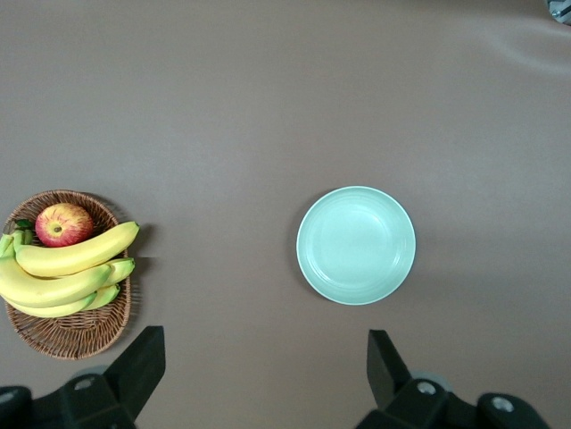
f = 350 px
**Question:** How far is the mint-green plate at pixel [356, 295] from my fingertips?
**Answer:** 0.449 metres

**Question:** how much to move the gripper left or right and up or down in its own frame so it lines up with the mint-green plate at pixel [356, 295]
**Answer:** right 0.126 metres, down 0.106 metres

